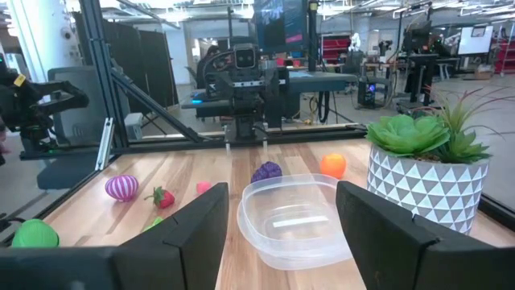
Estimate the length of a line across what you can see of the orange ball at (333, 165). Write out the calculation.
Real span ≈ 5.0 cm
Edges: (322, 161), (345, 169)
Span in pixels = sqrt((345 - 322)^2 + (169 - 161)^2) = 24 px
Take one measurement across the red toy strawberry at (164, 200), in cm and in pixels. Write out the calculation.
Real span ≈ 3.7 cm
Edges: (154, 193), (171, 204)
Span in pixels = sqrt((171 - 154)^2 + (204 - 193)^2) = 20 px
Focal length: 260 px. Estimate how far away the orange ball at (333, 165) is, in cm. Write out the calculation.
Depth = focal length * real span / span in pixels = 260 * 5.0 / 24 = 54.2 cm
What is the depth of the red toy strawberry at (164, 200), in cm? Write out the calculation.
Depth = focal length * real span / span in pixels = 260 * 3.7 / 20 = 48.1 cm
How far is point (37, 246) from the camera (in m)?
0.331
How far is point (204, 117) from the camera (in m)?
1.150
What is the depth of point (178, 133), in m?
0.818
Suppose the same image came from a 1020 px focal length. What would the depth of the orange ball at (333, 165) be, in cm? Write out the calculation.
Depth = focal length * real span / span in pixels = 1020 * 5.0 / 24 = 212.5 cm
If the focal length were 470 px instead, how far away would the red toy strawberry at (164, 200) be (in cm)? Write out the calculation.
Depth = focal length * real span / span in pixels = 470 * 3.7 / 20 = 87.0 cm
